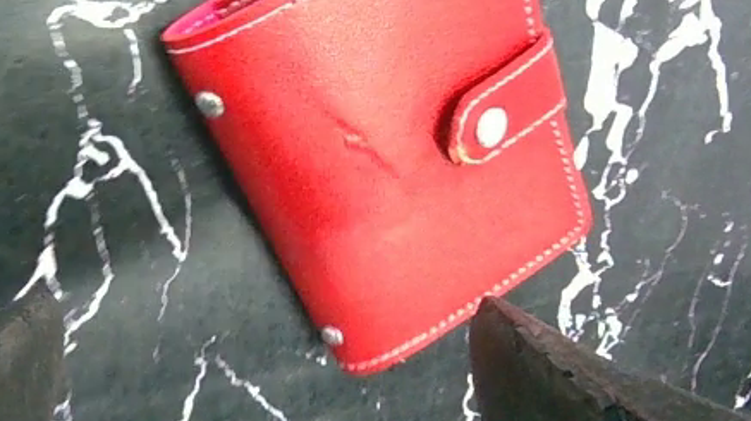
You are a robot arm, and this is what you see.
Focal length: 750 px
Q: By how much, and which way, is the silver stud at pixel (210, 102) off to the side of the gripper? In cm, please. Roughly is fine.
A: 1 cm to the left
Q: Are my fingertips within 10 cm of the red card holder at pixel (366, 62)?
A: Yes
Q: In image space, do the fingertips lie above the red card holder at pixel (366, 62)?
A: No
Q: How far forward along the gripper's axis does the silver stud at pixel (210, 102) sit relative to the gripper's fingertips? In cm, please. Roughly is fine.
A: 4 cm
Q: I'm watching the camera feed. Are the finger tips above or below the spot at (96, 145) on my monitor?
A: Below
